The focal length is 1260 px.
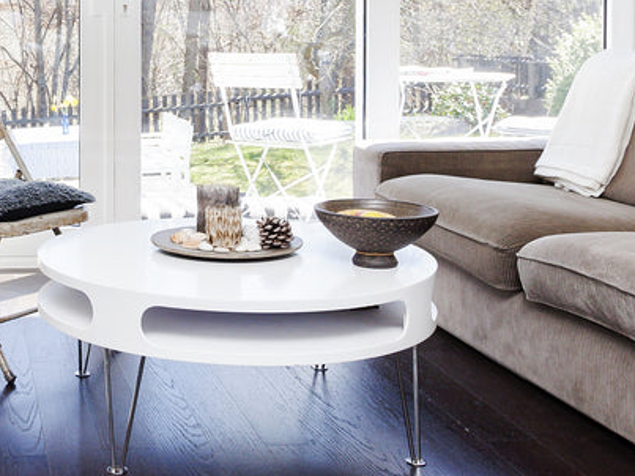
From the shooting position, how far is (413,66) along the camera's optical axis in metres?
5.33

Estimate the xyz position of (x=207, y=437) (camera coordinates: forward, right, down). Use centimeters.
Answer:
(309, -27, 48)

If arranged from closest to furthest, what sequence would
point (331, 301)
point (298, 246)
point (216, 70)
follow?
1. point (331, 301)
2. point (298, 246)
3. point (216, 70)

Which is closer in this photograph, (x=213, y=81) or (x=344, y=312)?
(x=344, y=312)

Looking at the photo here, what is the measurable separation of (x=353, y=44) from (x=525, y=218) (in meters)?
1.99

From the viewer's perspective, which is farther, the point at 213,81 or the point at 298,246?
the point at 213,81

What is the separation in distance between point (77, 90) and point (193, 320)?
101 inches

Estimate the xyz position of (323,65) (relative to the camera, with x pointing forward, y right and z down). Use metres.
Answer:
(5.31, 0.03, -0.74)

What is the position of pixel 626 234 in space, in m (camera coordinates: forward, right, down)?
(3.27, 0.80, -0.01)

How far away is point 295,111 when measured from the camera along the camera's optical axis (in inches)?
210

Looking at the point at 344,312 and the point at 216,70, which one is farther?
the point at 216,70

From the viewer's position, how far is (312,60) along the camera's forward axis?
5299 millimetres

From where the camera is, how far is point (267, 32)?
5277 millimetres

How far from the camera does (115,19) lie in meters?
5.14

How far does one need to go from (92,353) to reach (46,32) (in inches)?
74.0

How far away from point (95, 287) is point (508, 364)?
1317 mm

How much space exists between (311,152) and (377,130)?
30 cm

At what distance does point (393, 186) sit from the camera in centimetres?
423

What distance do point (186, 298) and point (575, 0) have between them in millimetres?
3271

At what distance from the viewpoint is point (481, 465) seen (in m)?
2.90

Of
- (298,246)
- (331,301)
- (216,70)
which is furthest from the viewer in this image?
(216,70)

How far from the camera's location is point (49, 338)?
4.08 m

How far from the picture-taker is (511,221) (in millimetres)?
3501
